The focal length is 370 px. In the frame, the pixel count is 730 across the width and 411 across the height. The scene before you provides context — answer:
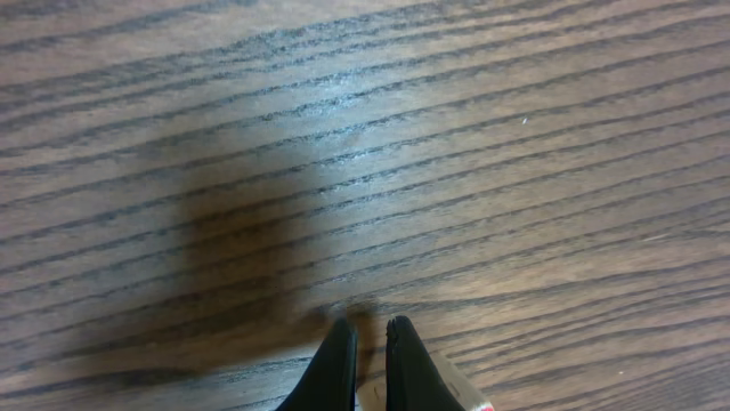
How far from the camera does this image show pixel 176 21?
3.79 inches

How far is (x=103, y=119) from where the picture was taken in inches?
3.67

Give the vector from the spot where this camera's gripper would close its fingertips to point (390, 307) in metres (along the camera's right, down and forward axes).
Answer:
(0.008, -0.003, 0.019)

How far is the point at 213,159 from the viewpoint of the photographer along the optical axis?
0.100m

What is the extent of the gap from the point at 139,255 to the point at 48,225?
2.2cm

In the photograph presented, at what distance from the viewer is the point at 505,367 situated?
0.125 meters

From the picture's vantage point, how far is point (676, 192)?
140 millimetres

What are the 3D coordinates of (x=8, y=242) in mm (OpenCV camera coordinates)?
(-88, 9, 90)

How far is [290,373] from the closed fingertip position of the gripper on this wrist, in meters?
0.029

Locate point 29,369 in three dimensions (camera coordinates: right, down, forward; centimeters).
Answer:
(-8.5, 4.1, 9.2)

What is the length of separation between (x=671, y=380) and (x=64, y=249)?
0.689 feet

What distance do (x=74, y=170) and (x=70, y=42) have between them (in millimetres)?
32

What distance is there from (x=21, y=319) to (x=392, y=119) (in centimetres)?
11.0

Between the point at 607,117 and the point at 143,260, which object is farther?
the point at 607,117

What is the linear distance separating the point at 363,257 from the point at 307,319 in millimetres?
24

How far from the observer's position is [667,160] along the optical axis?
13.8cm

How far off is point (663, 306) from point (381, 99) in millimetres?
133

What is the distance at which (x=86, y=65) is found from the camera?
9.2cm

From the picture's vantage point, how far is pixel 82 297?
9.4 centimetres

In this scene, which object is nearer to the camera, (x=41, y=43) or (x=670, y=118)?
(x=41, y=43)

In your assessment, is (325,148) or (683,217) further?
(683,217)

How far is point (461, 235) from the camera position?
11.9 centimetres

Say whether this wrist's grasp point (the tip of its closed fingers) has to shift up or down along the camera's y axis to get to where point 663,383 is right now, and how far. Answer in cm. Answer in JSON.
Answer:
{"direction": "down", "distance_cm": 3.5}

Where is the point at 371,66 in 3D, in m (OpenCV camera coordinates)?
(0.001, -0.041, 0.109)

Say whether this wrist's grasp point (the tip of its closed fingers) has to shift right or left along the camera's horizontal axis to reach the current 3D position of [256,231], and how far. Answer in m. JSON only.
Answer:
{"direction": "left", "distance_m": 0.030}
